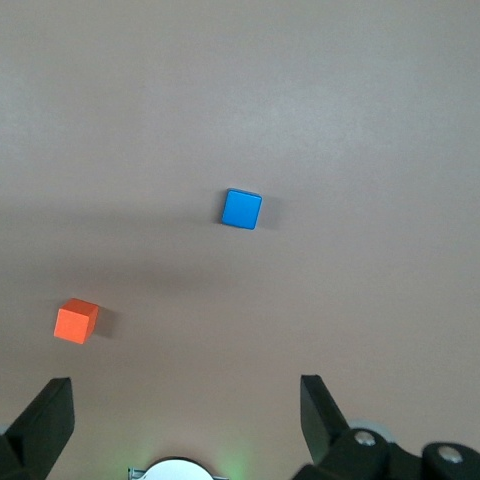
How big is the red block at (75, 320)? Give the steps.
Actual size ≈ 6.5 cm
Edge pixels: (71, 340), (81, 300)
Apparent size = √((81 - 71)² + (340 - 300)²) = 41 px
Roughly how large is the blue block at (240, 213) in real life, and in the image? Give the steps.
Actual size ≈ 5.0 cm
Edge pixels: (238, 226), (245, 192)
Apparent size = √((245 - 238)² + (226 - 192)²) = 35 px
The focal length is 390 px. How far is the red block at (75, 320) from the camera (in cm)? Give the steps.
Distance = focal length · actual size / apparent size = 390 · 6.5 / 41 = 61.8 cm
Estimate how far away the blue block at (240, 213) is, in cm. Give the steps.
Distance = focal length · actual size / apparent size = 390 · 5.0 / 35 = 55.7 cm
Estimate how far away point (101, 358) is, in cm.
67.1
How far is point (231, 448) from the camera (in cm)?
69.4
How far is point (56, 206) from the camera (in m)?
0.620
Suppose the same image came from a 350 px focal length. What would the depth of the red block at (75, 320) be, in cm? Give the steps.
Distance = focal length · actual size / apparent size = 350 · 6.5 / 41 = 55.5 cm
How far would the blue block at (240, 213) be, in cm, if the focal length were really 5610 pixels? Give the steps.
Distance = focal length · actual size / apparent size = 5610 · 5.0 / 35 = 801.4 cm
